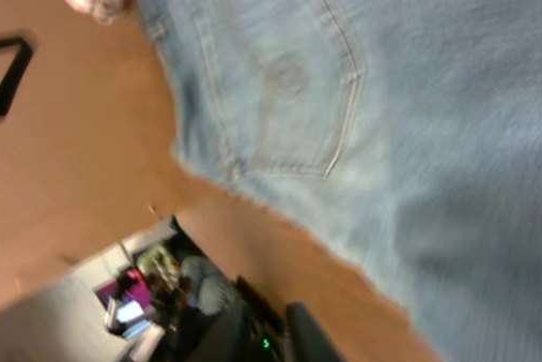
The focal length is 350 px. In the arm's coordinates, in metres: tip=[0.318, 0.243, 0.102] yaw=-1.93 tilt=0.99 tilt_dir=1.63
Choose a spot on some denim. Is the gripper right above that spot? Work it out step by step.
Denim: at (401, 118)
Where the gripper would land: (464, 182)
Offset right in the image ~ -0.039 m
Offset up in the image ~ 0.006 m
Image right, in the arm's axes = (cos(yaw), sin(yaw)) = (cos(-1.93), sin(-1.93)) = (-0.352, -0.936)
Image up, in the arm's axes = (-sin(yaw), cos(yaw)) = (0.936, -0.352)
Move = offset right * image right + offset up * image up = -0.039 * (-0.352, -0.936) + 0.006 * (0.936, -0.352) = (0.019, 0.034) m
Target = tip + move = (0.318, 0.243) + (0.019, 0.034) = (0.337, 0.277) m
Length of the move = sqrt(0.019**2 + 0.034**2) = 0.039 m
Lined up (within 0.02 m)? 0.039 >= 0.02, so no
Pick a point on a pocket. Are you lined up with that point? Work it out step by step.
Pocket: at (292, 38)
Where the gripper would land: (464, 182)
Offset right in the image ~ -0.111 m
Offset up in the image ~ 0.020 m
Image right, in the arm's axes = (cos(yaw), sin(yaw)) = (cos(-1.93), sin(-1.93)) = (-0.352, -0.936)
Image up, in the arm's axes = (-sin(yaw), cos(yaw)) = (0.936, -0.352)
Move = offset right * image right + offset up * image up = -0.111 * (-0.352, -0.936) + 0.020 * (0.936, -0.352) = (0.058, 0.097) m
Target = tip + move = (0.318, 0.243) + (0.058, 0.097) = (0.376, 0.340) m
Length of the move = sqrt(0.058**2 + 0.097**2) = 0.113 m
Lined up (within 0.02 m)? 0.113 >= 0.02, so no
